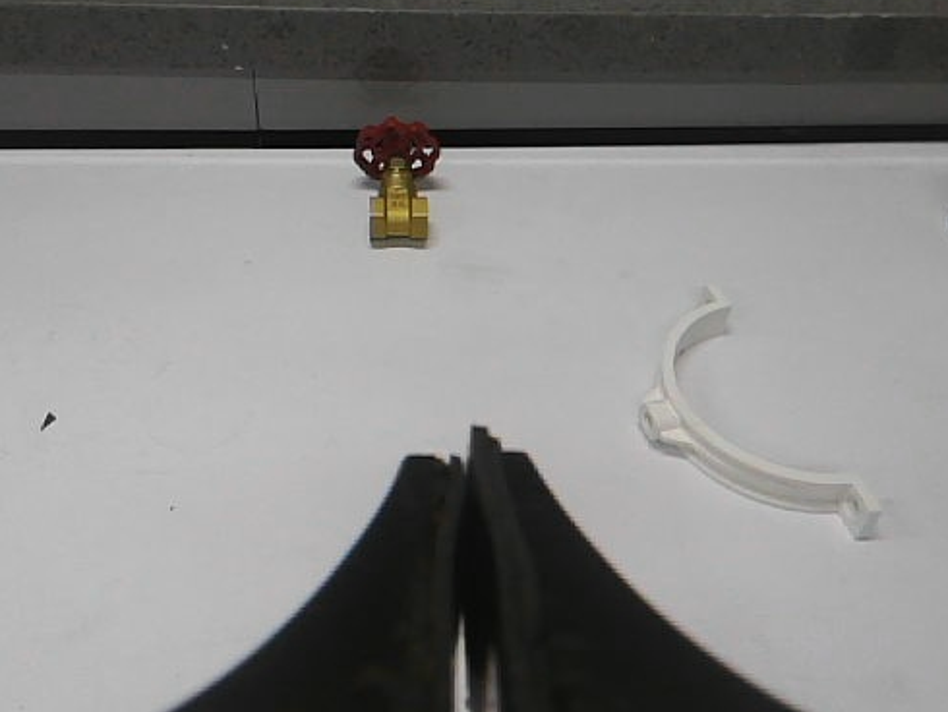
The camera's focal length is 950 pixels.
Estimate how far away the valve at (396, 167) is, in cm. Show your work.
Actual span ~ 7.3 cm
Opposite edges: (396, 118), (396, 244)
Span in pixels = 244 - 118 = 126 px
Distance from the camera = focal length * actual span / span in pixels = 950 * 7.3 / 126 = 55.0 cm
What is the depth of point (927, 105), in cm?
65.0
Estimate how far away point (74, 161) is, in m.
0.590
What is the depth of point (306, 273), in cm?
52.3
